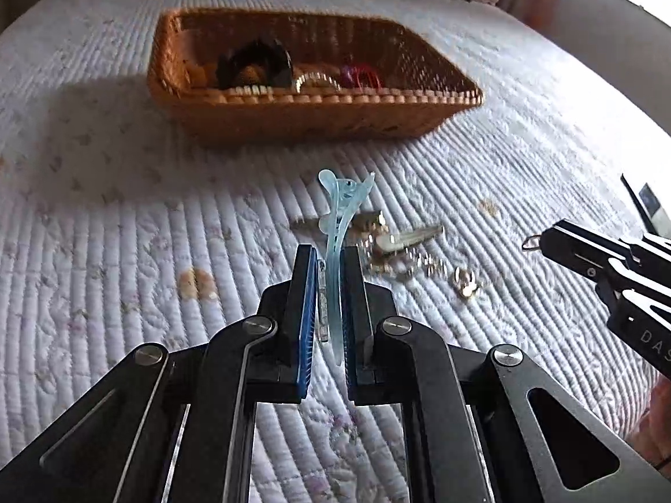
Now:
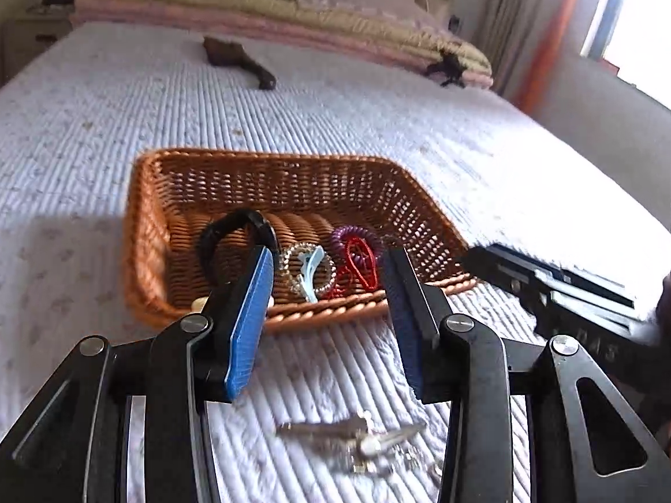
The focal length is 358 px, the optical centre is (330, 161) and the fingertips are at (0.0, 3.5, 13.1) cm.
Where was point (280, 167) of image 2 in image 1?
[291, 22]
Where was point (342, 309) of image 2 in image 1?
[350, 98]
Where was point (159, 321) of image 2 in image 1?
[177, 103]
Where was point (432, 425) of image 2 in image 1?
[448, 235]
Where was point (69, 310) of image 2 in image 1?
[91, 140]
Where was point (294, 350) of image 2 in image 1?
[307, 158]
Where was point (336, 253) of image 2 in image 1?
[346, 83]
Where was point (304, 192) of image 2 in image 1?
[313, 44]
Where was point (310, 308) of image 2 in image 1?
[319, 93]
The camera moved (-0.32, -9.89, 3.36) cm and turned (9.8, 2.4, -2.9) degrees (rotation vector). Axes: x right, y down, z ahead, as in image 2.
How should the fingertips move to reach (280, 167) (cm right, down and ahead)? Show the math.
In image 1: (291, 22)
Lens distortion: too large to triangulate
Depth ≈ 36.0 cm
Right of the camera = (x − centre x) × depth ÷ focal length = (280 − 330) × 36.0 ÷ 358 = -5.0 cm
Down from the camera = (y − centre y) × depth ÷ focal length = (167 − 161) × 36.0 ÷ 358 = 0.6 cm
From the fingertips = (right, down, depth) − fingertips = (-5.0, 0.6, 36.0) − (0.0, 3.5, 13.1) = (-5.0, -2.9, 22.9) cm
Between the fingers? no
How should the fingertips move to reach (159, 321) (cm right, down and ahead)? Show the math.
In image 1: (177, 103)
Lens distortion: too large to triangulate
Depth ≈ 17.3 cm
Right of the camera ≈ -9.8 cm
Down from the camera ≈ 9.1 cm
From the fingertips = (right, down, depth) − fingertips = (-9.8, 9.1, 17.3) − (0.0, 3.5, 13.1) = (-9.8, 5.6, 4.2) cm
Between the fingers? no
